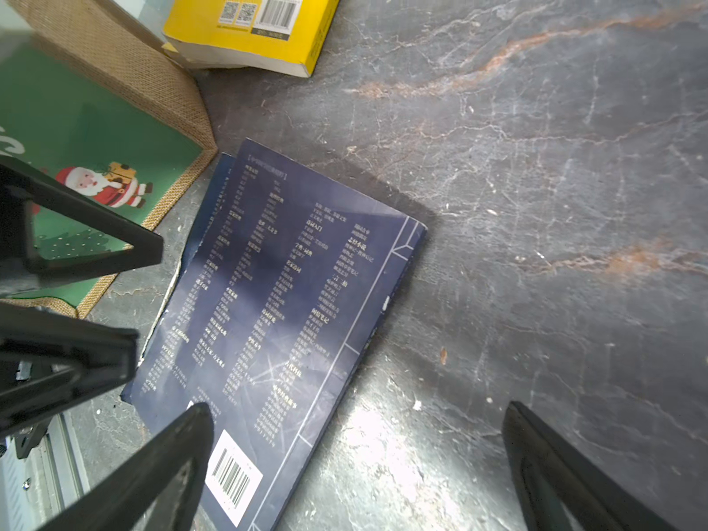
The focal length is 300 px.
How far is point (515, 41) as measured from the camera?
0.497ft

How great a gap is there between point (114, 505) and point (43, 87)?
0.835 feet

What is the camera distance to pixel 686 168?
10.9 cm

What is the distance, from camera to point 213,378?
0.613ft

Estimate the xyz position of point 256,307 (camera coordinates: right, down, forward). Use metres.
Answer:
(-0.058, 0.023, 0.177)

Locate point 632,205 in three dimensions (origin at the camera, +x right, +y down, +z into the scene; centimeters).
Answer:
(11.1, -2.2, 11.6)

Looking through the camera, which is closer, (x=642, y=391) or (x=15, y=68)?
(x=642, y=391)

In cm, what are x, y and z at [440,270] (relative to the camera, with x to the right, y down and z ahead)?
(4.3, 0.2, 14.8)

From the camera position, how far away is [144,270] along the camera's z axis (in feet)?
0.952

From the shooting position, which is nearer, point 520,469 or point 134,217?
point 520,469

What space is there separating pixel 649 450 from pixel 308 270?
0.496 feet

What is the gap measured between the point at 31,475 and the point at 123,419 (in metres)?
0.163

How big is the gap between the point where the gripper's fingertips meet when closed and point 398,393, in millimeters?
56

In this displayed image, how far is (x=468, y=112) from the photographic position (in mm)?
157

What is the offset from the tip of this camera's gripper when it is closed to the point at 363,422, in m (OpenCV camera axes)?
(0.003, 0.026, 0.057)

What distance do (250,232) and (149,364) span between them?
0.122 m

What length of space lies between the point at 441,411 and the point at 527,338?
0.048 meters

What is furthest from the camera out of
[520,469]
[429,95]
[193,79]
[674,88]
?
[193,79]

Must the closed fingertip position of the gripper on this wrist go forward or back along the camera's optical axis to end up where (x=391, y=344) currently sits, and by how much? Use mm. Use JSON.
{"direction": "forward", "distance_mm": 57}

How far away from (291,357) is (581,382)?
131mm

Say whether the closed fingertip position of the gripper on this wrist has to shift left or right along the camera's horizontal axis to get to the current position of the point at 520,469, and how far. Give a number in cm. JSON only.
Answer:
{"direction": "right", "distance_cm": 4.5}

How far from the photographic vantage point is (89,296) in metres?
0.324

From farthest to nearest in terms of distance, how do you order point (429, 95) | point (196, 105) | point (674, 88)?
1. point (196, 105)
2. point (429, 95)
3. point (674, 88)

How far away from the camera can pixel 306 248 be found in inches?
6.53

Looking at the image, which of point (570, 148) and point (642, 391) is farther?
point (570, 148)

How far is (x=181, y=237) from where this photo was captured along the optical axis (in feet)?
0.885

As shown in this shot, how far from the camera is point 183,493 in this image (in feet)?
0.289
